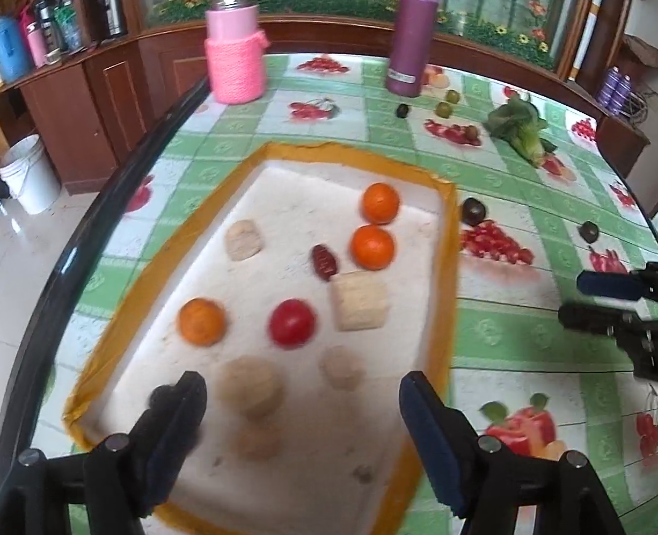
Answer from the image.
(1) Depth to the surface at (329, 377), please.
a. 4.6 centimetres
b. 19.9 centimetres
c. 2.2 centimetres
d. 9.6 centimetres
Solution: b
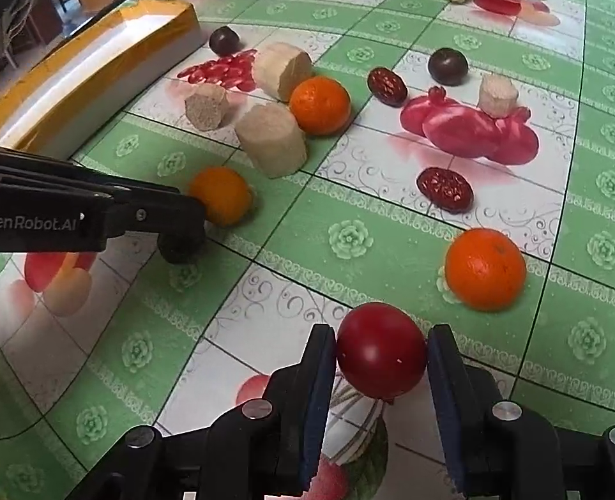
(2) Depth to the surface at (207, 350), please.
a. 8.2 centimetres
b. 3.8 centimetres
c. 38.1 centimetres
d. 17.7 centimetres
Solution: d
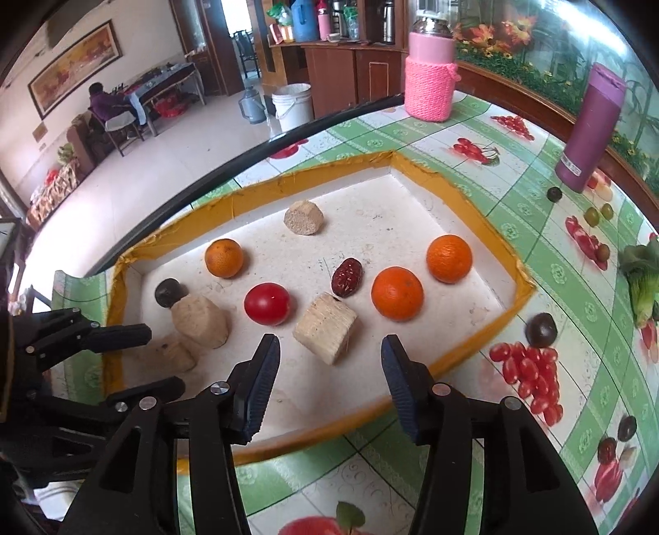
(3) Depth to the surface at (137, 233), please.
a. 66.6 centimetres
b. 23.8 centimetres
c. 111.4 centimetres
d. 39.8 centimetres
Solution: b
